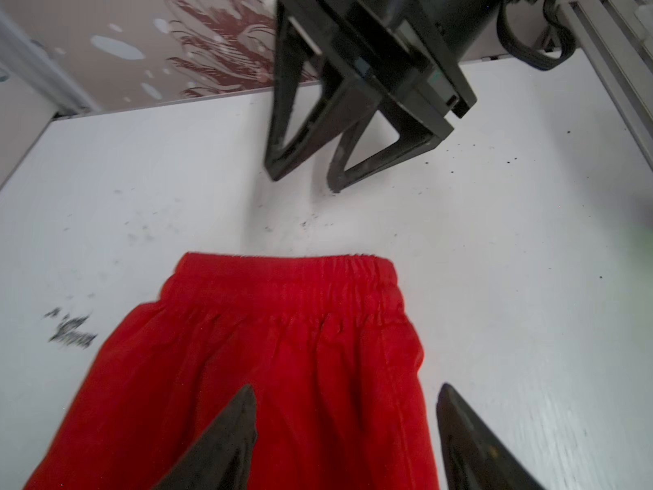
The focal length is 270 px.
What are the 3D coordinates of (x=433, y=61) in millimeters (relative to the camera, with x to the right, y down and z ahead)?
(45, -73, 112)

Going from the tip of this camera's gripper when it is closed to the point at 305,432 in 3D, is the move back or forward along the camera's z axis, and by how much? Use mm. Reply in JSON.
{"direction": "forward", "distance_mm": 65}

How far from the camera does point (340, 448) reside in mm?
152

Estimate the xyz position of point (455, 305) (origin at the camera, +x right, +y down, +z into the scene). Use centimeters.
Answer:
(9.3, 4.0, 19.2)

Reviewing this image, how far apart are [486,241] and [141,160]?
0.388 m

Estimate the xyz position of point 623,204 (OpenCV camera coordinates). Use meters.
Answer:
(0.226, -0.029, 0.194)

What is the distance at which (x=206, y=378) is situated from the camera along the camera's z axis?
0.549 ft

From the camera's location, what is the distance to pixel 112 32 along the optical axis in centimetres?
38.9

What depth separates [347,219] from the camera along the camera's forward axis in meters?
0.245

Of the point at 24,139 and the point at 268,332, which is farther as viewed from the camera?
the point at 24,139

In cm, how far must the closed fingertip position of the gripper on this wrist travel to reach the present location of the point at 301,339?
8.6

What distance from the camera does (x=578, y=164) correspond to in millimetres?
216

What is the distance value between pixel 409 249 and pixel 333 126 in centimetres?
12.7

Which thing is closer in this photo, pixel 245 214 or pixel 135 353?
pixel 135 353

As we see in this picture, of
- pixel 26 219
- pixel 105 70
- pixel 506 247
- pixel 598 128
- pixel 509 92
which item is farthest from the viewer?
pixel 105 70

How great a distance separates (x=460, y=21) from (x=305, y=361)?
182 millimetres

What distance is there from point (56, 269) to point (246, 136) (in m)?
0.231

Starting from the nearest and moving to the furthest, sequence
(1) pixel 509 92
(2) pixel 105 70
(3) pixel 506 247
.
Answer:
(3) pixel 506 247
(1) pixel 509 92
(2) pixel 105 70

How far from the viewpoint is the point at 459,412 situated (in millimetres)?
76

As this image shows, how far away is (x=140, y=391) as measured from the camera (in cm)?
16.9

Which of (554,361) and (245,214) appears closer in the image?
(554,361)

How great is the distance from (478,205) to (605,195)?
93mm

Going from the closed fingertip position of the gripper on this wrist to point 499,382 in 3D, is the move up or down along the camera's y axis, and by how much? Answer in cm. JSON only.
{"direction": "down", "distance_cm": 3.2}

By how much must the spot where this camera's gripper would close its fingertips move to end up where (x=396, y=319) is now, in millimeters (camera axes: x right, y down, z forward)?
(37, -7, 69)

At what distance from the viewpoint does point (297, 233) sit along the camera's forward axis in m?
0.250

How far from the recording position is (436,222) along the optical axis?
0.224 metres

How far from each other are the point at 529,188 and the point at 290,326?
0.707ft
